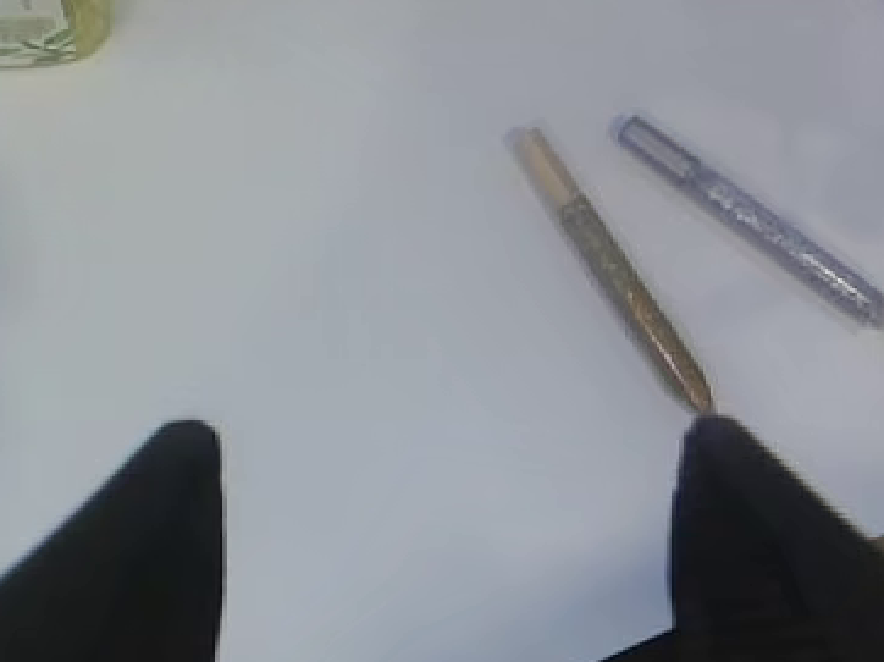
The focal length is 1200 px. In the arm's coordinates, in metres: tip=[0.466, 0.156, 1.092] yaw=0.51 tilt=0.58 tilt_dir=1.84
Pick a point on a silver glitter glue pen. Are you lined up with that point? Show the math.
Silver glitter glue pen: at (843, 287)
Spot straight below the gripper: (299, 440)
Offset right in the picture ≈ 0.209 m
Offset up in the picture ≈ 0.061 m
Picture right, in the arm's axes = (cos(yaw), sin(yaw)) = (cos(0.51), sin(0.51)) = (0.873, 0.488)
Picture up, in the arm's axes = (-sin(yaw), cos(yaw)) = (-0.488, 0.873)
Move = offset right * picture right + offset up * picture up = 0.209 * (0.873, 0.488) + 0.061 * (-0.488, 0.873) = (0.153, 0.155) m
Goal = tip + move = (0.466, 0.156) + (0.153, 0.155) = (0.619, 0.311) m
Distance to move = sqrt(0.153^2 + 0.155^2) = 0.218 m
Lined up (within 0.02 m)? 0.218 >= 0.02, so no
